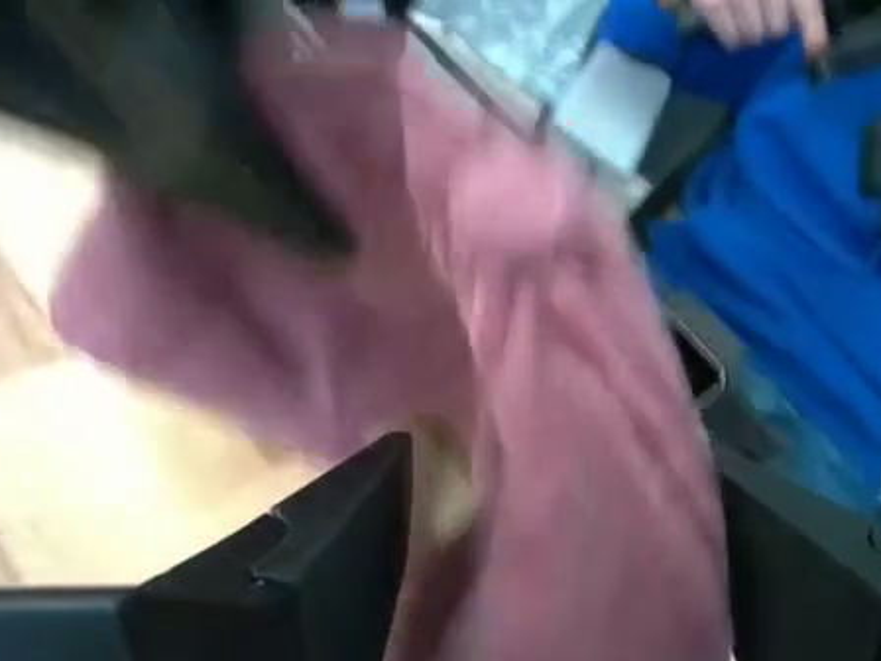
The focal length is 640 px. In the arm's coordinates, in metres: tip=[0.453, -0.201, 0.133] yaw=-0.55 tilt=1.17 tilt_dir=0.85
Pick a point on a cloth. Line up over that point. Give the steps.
Cloth: pixel (484, 327)
Going straight down, the gripper lands at: (567, 470)
Gap right in the picture: about -0.022 m
Gap up in the picture: about 0.008 m
Picture right, in the arm's axes = (cos(yaw), sin(yaw)) = (cos(-0.55), sin(-0.55)) = (0.853, -0.523)
Picture up, in the arm's axes = (-sin(yaw), cos(yaw)) = (0.523, 0.853)
Move = gap right * picture right + gap up * picture up = -0.022 * (0.853, -0.523) + 0.008 * (0.523, 0.853) = (-0.015, 0.018) m
New position = tip + move = (0.453, -0.201) + (-0.015, 0.018) = (0.438, -0.183) m
Length of the move = sqrt((-0.015)^2 + 0.018^2) = 0.023 m
Lined up to begin with (within 0.02 m)? 0.023 >= 0.02, so no
